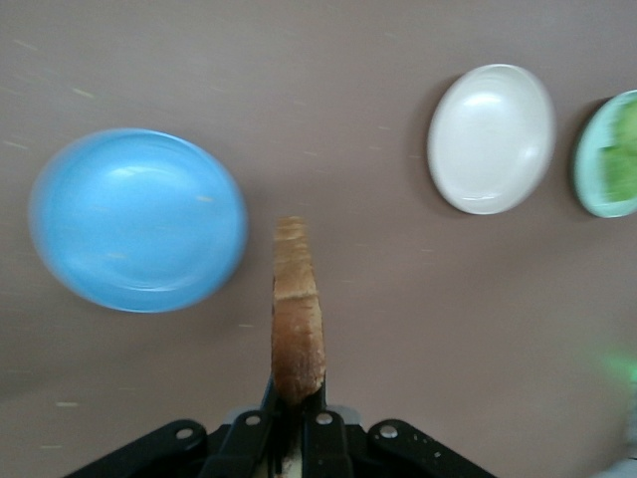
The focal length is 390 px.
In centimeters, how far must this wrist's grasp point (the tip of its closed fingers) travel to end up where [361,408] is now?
48.1

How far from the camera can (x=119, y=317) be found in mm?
445

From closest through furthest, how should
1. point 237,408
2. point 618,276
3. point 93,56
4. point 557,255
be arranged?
point 93,56 < point 237,408 < point 557,255 < point 618,276

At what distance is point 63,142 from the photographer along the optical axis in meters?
0.383

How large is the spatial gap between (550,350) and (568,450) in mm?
281

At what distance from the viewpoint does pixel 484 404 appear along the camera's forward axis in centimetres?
68.7

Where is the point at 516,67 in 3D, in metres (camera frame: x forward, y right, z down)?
(0.505, 0.256, -0.232)

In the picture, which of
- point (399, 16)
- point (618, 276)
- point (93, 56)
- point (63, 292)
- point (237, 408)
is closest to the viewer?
point (93, 56)

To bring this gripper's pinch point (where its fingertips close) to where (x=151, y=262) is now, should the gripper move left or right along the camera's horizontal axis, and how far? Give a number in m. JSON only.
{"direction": "left", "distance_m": 0.182}

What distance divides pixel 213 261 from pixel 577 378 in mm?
747

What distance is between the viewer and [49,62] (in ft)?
1.191

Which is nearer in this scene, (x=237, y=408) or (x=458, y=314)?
(x=237, y=408)

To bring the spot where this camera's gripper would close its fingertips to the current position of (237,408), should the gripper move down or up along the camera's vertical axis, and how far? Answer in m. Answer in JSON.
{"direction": "down", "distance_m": 0.165}

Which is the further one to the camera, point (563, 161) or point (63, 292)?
point (563, 161)

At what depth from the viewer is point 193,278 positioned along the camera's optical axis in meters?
0.450

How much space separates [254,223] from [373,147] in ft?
0.587

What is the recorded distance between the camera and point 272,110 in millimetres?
440

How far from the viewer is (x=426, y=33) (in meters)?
0.475

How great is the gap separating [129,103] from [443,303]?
495 millimetres

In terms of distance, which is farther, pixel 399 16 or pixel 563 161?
pixel 563 161

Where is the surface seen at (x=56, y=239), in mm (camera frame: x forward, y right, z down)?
(389, -270, -4)

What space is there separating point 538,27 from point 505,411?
0.638 metres

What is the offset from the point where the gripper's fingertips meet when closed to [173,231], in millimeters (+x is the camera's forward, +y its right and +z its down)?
(269, -157, -75)

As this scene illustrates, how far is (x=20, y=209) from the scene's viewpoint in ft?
1.266

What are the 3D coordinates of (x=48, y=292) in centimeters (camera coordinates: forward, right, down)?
(41.4, -29.6, 5.3)

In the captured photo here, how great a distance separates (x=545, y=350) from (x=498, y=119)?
0.440 meters

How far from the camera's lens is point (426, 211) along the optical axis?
54.1 centimetres
